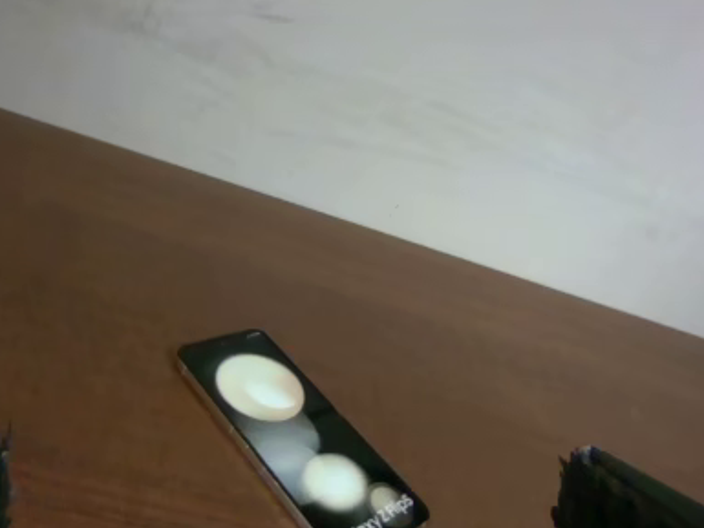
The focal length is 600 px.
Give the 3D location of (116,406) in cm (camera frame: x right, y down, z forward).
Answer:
(-12.8, 7.8, 31.1)

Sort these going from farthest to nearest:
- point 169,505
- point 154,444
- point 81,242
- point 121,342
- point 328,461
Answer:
point 81,242 > point 121,342 > point 328,461 > point 154,444 > point 169,505

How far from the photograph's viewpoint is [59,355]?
326mm

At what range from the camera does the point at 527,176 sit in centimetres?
62.1

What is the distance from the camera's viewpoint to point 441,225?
644mm

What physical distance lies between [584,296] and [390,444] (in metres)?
0.41

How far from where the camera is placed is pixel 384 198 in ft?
2.06

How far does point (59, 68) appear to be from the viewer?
0.55 m

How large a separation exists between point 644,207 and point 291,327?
0.42 metres

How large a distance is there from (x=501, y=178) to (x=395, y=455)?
35.1cm

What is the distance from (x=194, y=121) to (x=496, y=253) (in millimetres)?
348

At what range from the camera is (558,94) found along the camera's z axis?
583 millimetres

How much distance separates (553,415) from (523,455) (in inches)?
2.75

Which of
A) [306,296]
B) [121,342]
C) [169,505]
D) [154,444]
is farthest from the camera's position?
[306,296]

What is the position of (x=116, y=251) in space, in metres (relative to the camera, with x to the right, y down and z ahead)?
(-0.179, -0.010, 0.435)

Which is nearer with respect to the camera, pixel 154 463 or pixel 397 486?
pixel 154 463

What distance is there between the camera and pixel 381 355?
450 mm

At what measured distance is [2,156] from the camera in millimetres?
490

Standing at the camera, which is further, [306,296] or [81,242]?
[306,296]

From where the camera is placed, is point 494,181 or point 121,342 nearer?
point 121,342

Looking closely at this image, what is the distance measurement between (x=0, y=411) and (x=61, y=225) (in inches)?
7.61

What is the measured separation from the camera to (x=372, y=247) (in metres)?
0.60

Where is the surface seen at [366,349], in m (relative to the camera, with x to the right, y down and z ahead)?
(0.010, 0.065, 0.450)
